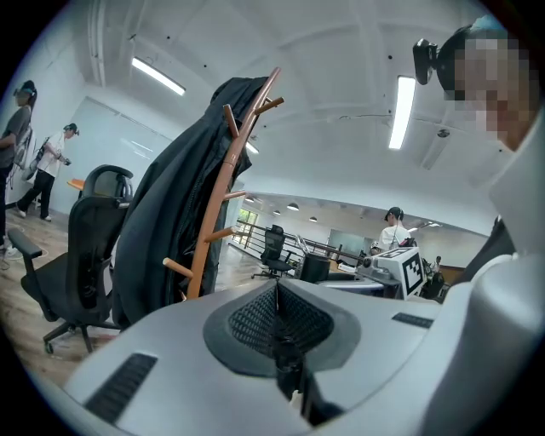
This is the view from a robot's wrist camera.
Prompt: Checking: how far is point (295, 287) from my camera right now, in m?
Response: roughly 0.091m

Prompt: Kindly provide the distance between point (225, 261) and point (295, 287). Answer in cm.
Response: roughly 329.9cm

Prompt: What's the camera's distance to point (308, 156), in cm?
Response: roughly 369.6cm

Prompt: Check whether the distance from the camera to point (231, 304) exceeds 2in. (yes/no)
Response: yes

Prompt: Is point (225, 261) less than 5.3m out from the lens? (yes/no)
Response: yes

